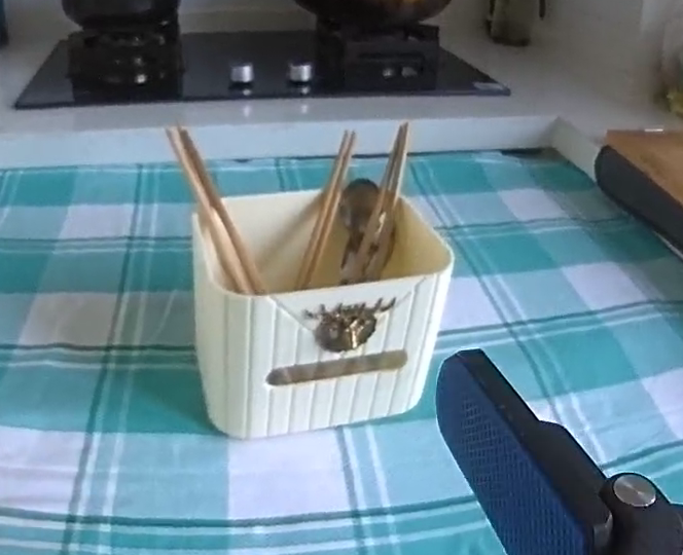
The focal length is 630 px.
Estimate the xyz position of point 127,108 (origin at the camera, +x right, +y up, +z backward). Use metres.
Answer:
(-0.288, 0.229, -0.803)

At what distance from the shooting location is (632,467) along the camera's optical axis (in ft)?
1.42

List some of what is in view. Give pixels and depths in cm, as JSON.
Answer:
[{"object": "metal spoon", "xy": [364, 212], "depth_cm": 49.3}, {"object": "gas hob", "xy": [256, 78], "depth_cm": 93.3}, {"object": "cream ribbed utensil holder", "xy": [323, 330], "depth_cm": 39.1}]

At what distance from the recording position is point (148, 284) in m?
0.57

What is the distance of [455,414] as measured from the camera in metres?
0.12

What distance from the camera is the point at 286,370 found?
40.6 cm

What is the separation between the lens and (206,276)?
0.39 meters

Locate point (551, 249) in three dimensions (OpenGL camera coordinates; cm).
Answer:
(23.7, 2.4, -68.6)

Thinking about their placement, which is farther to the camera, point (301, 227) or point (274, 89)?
point (274, 89)

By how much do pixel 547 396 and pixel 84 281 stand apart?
1.395 feet

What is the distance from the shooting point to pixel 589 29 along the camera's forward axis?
3.564 ft

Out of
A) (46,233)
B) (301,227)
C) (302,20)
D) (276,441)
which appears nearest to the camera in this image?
(276,441)

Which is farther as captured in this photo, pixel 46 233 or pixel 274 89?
pixel 274 89

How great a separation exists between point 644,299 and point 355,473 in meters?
0.38

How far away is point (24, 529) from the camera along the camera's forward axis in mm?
338

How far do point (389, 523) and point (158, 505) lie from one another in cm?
14.6

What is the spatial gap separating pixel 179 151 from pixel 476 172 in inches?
19.42

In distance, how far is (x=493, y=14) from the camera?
50.26 inches
